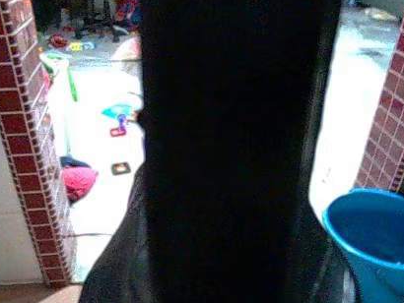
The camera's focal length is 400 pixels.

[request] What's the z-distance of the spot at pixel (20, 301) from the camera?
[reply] roughly 0.998 metres
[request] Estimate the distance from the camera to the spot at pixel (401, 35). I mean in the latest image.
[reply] roughly 1.003 metres
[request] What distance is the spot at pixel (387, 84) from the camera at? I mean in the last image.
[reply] roughly 1.060 metres
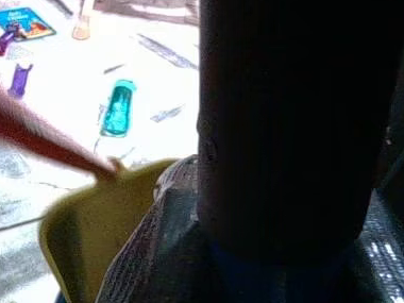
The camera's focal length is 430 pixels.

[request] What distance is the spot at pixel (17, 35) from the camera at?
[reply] roughly 1.509 metres
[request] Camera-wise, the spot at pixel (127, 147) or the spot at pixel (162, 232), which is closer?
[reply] the spot at pixel (162, 232)
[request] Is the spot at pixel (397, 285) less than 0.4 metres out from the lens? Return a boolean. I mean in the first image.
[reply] false
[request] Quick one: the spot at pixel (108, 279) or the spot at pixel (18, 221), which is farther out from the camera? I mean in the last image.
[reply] the spot at pixel (18, 221)
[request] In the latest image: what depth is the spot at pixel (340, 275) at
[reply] roughly 0.063 metres
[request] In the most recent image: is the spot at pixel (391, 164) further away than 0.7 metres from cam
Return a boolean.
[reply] false
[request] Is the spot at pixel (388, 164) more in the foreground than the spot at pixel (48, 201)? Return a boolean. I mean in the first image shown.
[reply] false
